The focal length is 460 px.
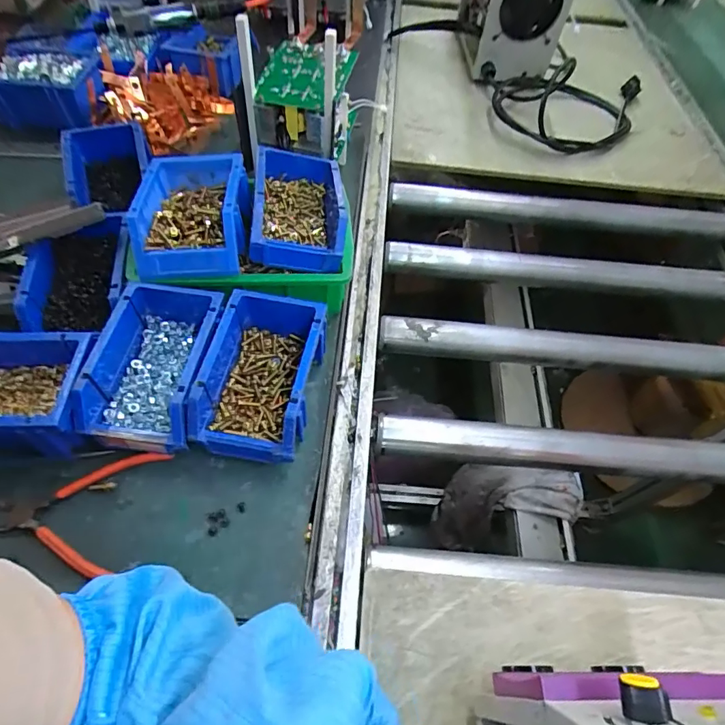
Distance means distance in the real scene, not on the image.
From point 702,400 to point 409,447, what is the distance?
103.2cm

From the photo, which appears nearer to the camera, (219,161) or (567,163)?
(219,161)

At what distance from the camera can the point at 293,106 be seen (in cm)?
55.8

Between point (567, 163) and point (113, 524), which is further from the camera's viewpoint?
point (567, 163)

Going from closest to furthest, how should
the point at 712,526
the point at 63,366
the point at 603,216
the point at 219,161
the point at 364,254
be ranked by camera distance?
1. the point at 63,366
2. the point at 219,161
3. the point at 364,254
4. the point at 603,216
5. the point at 712,526

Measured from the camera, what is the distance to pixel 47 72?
2.237 feet

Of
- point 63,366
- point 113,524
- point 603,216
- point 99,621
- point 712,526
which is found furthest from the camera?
point 712,526

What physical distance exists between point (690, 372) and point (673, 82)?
76.1 cm

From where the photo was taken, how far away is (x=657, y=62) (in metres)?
1.023

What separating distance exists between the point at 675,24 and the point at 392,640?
1541 mm

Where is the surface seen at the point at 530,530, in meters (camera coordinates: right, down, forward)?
(0.256, 0.256, 0.697)

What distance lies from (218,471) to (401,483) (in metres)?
0.740

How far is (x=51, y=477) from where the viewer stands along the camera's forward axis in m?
0.428

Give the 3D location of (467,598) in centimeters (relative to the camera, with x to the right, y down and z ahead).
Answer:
(9.5, 21.3, 41.2)

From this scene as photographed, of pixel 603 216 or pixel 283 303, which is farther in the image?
pixel 603 216

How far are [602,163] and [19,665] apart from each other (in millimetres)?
979

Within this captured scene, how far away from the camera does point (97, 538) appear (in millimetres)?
400

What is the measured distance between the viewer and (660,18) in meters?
1.198

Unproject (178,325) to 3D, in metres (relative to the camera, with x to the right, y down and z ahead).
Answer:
(-0.205, -0.041, 0.509)

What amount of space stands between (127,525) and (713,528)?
1363 millimetres

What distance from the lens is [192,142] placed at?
75.6 centimetres

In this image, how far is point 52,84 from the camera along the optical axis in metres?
0.668

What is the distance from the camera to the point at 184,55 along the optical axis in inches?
31.81
